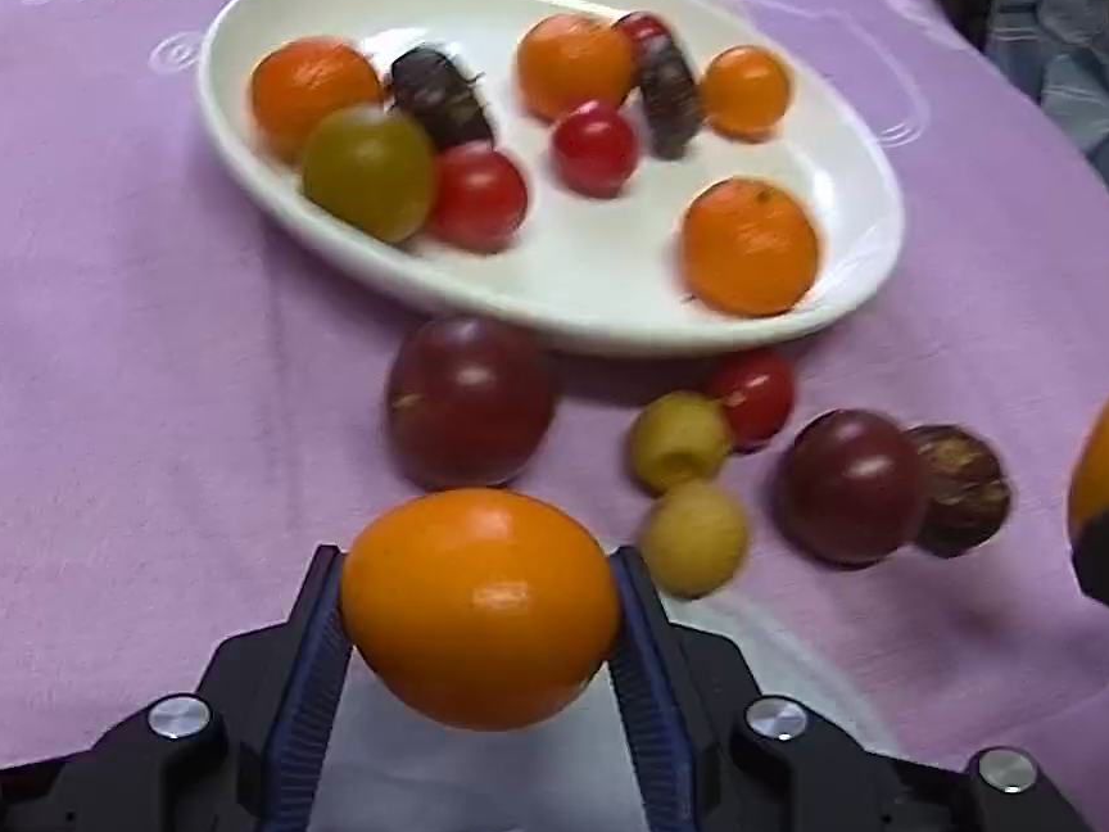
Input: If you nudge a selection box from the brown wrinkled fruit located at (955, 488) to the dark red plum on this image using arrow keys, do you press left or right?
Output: left
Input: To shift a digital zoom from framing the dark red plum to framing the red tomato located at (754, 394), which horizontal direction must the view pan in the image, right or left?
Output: right
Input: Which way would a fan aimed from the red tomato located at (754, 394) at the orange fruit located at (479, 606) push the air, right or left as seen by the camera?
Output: left
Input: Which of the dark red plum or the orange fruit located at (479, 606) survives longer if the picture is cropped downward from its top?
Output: the orange fruit
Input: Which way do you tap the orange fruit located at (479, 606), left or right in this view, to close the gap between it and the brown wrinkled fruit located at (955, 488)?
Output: right
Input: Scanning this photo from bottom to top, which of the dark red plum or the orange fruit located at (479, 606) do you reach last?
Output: the dark red plum
